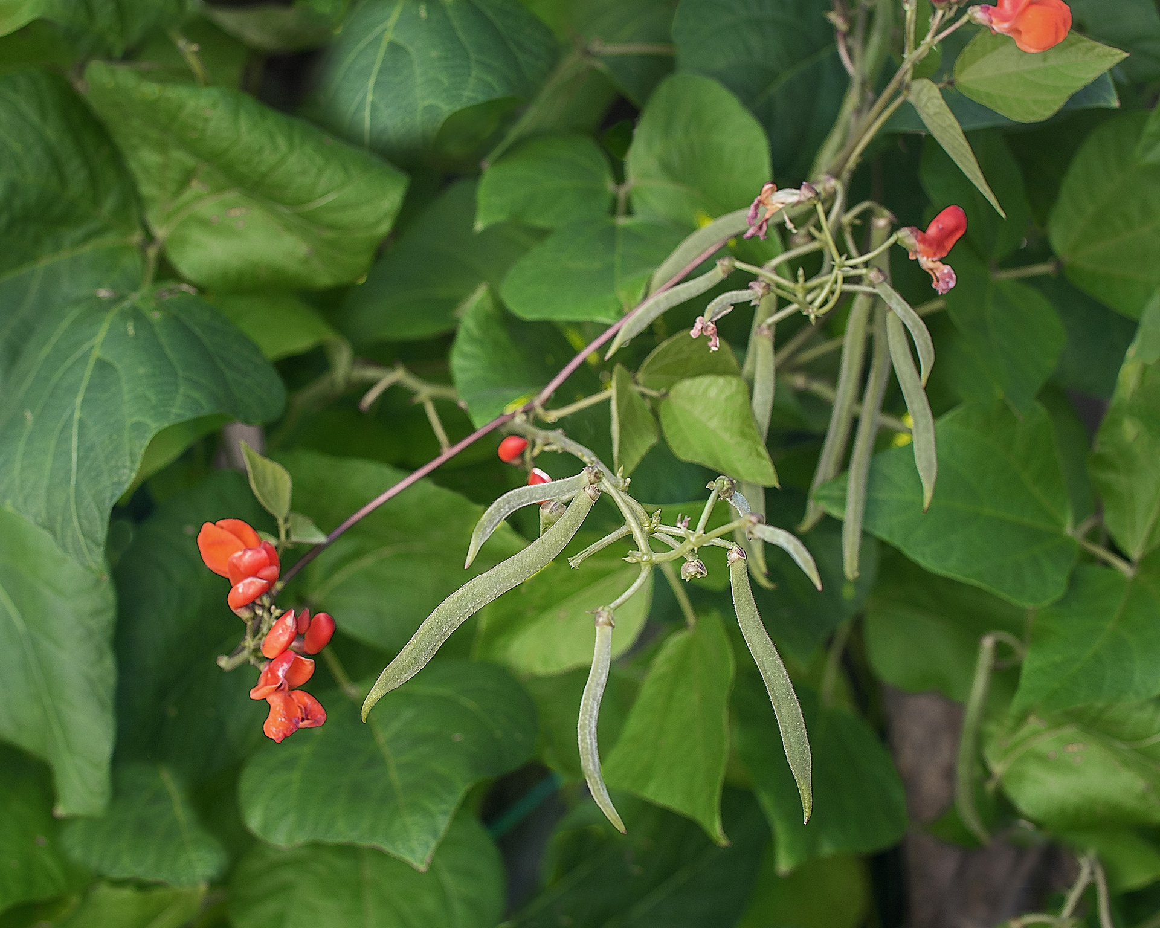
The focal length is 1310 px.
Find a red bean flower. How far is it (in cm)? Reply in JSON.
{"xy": [935, 245], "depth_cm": 37.9}
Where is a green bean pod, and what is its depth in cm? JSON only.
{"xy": [773, 680], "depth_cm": 32.4}
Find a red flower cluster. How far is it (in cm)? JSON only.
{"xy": [291, 673], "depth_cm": 37.3}
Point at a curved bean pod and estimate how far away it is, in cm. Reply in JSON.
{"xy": [478, 597], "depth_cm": 32.4}
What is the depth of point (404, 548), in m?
0.52
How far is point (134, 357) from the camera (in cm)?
45.2
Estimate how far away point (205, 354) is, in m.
0.46
